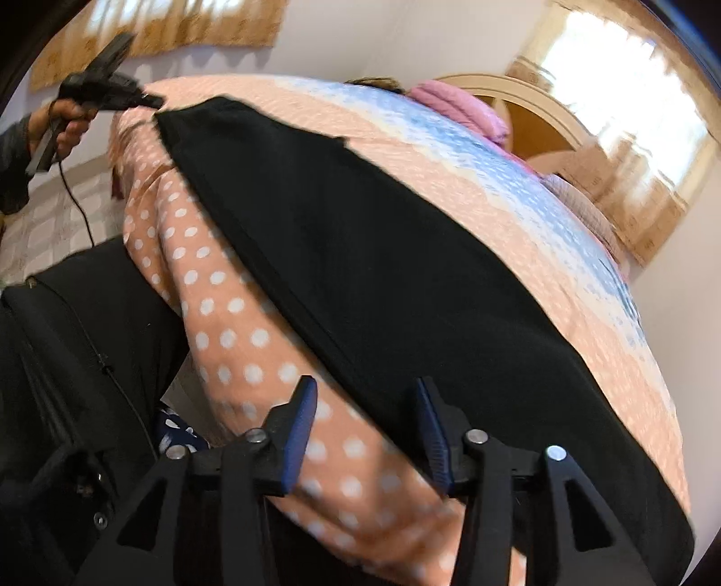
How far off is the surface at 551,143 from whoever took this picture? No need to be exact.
It's 118 cm away.
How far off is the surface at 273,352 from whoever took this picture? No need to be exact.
It's 12 cm away.
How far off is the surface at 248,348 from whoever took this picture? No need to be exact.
It's 12 cm away.
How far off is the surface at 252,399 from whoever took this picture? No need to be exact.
It's 11 cm away.
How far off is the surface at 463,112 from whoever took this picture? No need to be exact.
It's 113 cm away.
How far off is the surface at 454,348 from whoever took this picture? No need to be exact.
It's 14 cm away.
